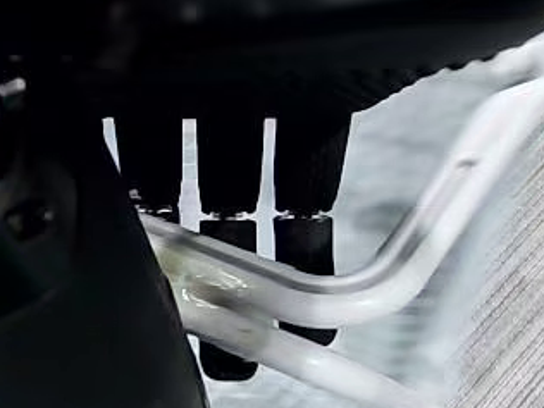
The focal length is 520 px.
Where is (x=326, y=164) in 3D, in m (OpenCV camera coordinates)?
(0.011, -0.008, 0.111)

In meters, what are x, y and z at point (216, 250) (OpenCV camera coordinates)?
(-0.014, 0.011, 0.125)

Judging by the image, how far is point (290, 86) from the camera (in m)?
0.069

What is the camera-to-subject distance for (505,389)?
617 millimetres

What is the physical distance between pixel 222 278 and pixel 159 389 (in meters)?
0.060

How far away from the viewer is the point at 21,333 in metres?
0.055

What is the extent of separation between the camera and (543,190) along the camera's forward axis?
2.465 ft

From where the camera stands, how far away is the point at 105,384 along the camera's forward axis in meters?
0.064

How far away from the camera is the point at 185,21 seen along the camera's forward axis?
2.09 inches

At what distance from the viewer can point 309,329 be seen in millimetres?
142

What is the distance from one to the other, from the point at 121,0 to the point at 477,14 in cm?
3.6

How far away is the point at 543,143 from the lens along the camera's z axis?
0.789 m

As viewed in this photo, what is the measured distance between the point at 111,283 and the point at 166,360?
0.017 meters

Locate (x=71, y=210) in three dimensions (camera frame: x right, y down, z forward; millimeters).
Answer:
(-23, 1, 56)

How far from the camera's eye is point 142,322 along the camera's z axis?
6.6 cm
